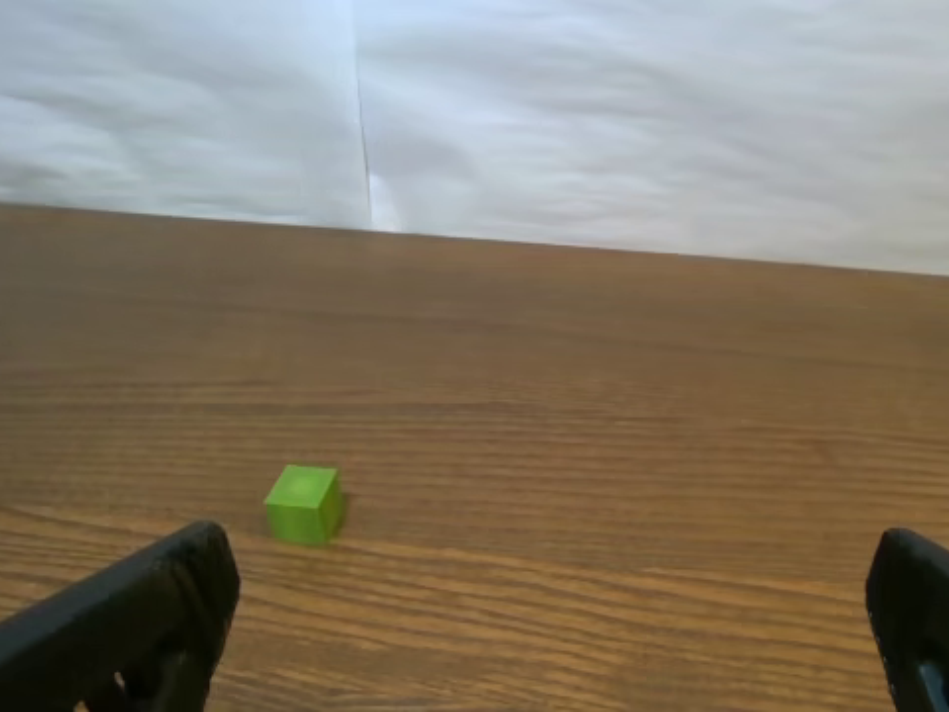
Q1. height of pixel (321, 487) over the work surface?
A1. 0.030m

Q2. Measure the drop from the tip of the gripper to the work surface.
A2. 0.172m

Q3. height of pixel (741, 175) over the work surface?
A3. 0.081m

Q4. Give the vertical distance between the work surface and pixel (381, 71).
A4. 0.150m

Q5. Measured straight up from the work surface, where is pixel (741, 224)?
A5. 0.035m

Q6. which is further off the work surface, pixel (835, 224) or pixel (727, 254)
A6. pixel (835, 224)

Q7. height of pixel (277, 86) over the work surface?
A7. 0.133m

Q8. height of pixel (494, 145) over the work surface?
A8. 0.092m

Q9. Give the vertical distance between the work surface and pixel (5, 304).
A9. 0.000m

